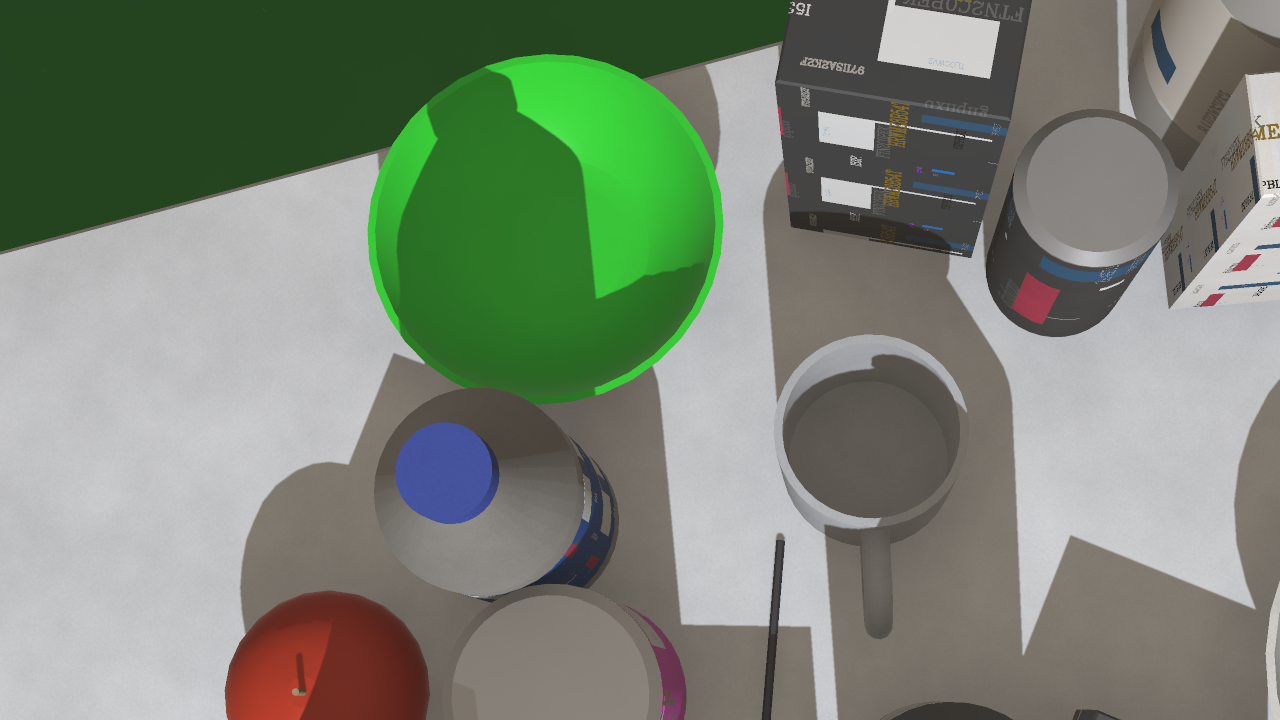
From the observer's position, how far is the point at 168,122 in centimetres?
168.8

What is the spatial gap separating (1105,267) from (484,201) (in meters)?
0.27

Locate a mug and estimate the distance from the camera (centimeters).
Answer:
(871, 450), 76.3 centimeters

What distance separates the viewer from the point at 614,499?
0.77m

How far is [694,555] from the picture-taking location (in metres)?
0.77

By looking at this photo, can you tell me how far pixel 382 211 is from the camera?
76.3 cm

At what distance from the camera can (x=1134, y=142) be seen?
64.2 cm

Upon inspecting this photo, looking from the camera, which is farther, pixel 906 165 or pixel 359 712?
pixel 359 712

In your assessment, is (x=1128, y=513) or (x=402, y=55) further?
(x=402, y=55)

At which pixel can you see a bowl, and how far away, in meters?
(545, 228), 0.792 meters

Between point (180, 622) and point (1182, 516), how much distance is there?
1.283ft

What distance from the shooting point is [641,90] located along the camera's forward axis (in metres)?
0.76

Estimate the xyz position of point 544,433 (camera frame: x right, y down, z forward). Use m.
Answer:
(-0.031, 0.024, 0.650)

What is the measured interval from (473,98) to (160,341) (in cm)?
16.3

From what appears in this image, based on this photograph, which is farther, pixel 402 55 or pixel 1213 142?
pixel 402 55

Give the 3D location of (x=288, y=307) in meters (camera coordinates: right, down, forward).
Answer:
(-0.142, -0.021, 0.801)

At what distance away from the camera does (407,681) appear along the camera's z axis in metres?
0.72

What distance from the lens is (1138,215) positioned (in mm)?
638

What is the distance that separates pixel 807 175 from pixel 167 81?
3.639ft
